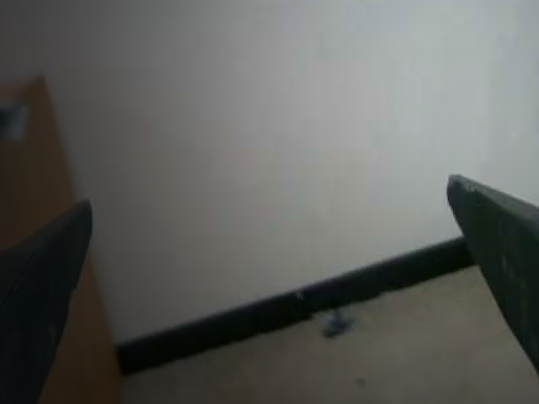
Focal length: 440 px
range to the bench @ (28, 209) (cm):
53.7
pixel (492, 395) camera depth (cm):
70.3
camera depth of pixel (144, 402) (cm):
77.3
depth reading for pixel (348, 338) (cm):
83.0
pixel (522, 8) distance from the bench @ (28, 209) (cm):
85.3
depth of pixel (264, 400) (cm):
74.6
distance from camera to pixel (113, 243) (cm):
75.9
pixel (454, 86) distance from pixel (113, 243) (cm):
65.2
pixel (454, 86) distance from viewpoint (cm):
81.8
